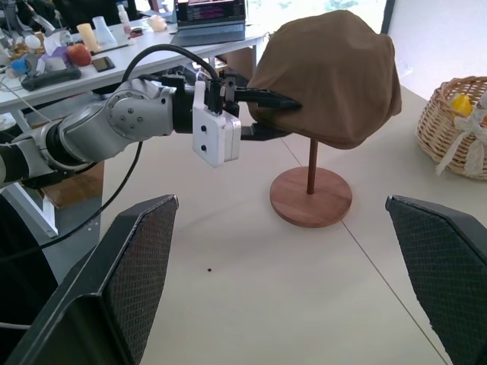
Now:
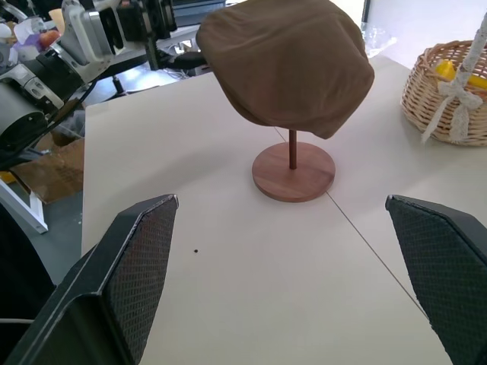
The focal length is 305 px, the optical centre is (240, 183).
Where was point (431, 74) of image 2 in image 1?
[447, 109]
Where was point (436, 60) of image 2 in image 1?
[452, 93]
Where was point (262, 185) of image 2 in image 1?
[280, 209]
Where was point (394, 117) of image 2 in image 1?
[409, 147]
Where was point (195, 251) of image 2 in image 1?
[209, 270]
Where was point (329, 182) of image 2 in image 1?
[347, 208]
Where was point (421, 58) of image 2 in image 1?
[437, 91]
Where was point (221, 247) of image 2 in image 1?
[237, 268]
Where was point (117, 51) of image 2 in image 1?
moved
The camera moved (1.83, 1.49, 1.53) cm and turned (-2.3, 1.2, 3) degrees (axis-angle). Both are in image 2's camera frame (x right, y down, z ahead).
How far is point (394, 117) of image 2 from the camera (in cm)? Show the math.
In image 1: (409, 147)
Lens distortion: small
With the camera's turn undone = (409, 147) rotated by (2.3, -1.2, -3) degrees = (399, 126)
Shift in y = 126 - 117 = 9 px, too small to triangulate
Depth ≈ 57.8 cm
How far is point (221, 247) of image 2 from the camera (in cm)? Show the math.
In image 1: (237, 268)
Lens distortion: small
With the camera's turn undone = (237, 268) rotated by (2.3, -1.2, -3) degrees = (235, 255)
Shift in x = 235 - 221 = 14 px
Pixels from centre = 235 - 240 = -5 px
Depth = (focal length · move right - pixels from centre · move ahead) / shift = (305 · 1.83 - (-5) · 1.53) / 14 = (558.15 - (-7.65)) / 14 = 565.8 / 14 = 40.4 cm
